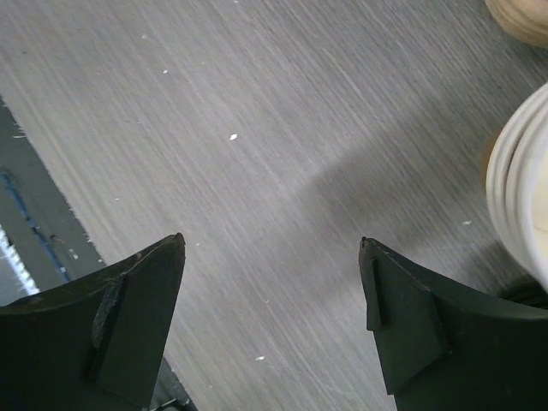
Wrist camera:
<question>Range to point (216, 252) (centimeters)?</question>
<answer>28 cm.</answer>
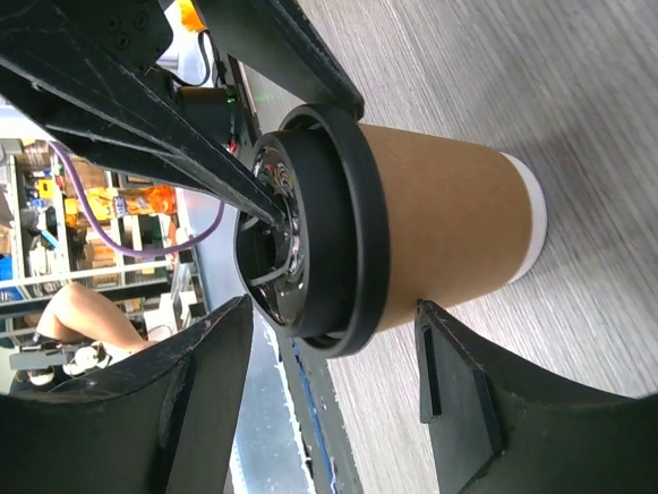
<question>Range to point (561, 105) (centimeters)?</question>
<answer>16 cm.</answer>
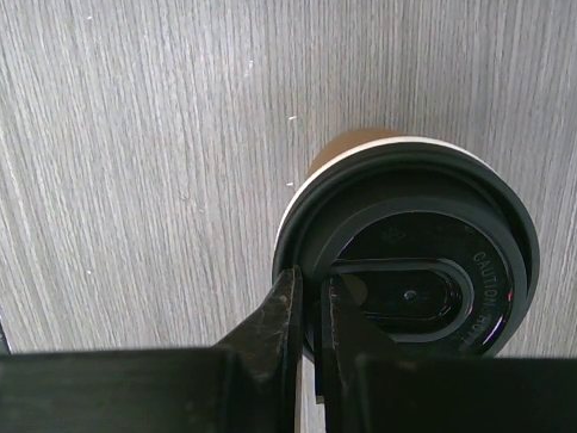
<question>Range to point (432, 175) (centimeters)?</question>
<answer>14 cm.</answer>
